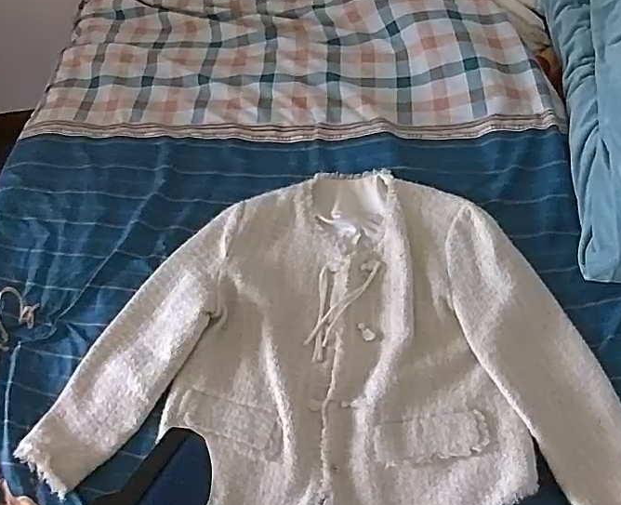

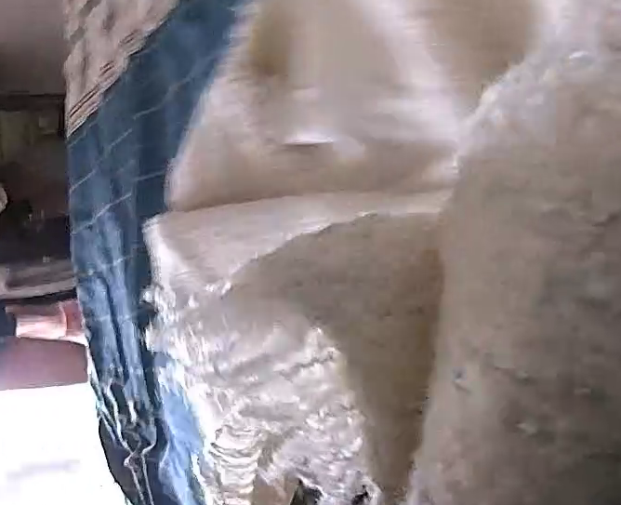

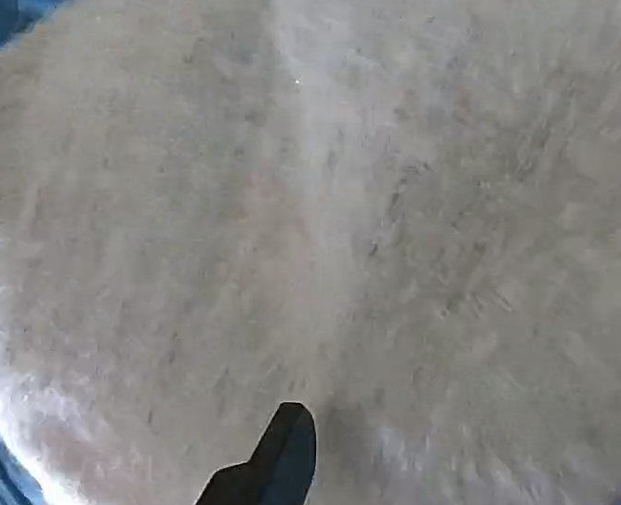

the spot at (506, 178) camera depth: 0.107 m
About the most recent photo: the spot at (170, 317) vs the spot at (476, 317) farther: The spot at (170, 317)
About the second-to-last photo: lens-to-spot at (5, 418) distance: 1.949 m
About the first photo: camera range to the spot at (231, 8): 1.306 m
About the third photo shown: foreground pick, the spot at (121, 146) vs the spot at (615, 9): The spot at (615, 9)
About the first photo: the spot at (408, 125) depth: 1.030 m
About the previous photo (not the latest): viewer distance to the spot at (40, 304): 1.962 m
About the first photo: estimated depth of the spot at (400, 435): 0.718 m
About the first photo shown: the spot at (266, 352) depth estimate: 0.813 m
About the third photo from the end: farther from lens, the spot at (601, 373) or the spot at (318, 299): The spot at (318, 299)
